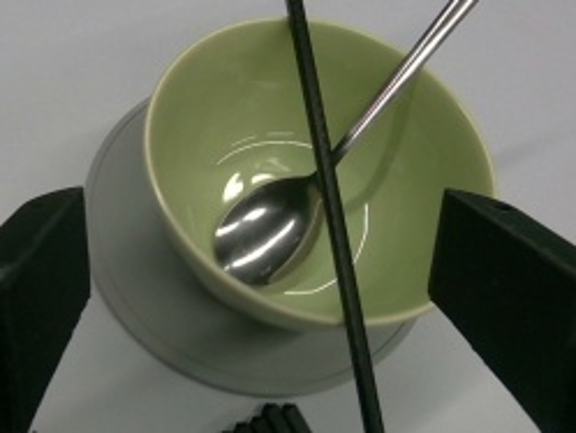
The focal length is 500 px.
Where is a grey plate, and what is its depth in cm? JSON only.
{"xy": [248, 357], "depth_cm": 19.5}
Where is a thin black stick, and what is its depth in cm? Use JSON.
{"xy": [371, 422], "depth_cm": 12.6}
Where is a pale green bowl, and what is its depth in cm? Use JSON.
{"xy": [225, 119], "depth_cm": 21.6}
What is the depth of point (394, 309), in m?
0.155
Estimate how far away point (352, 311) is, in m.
0.138
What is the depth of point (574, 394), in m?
0.070
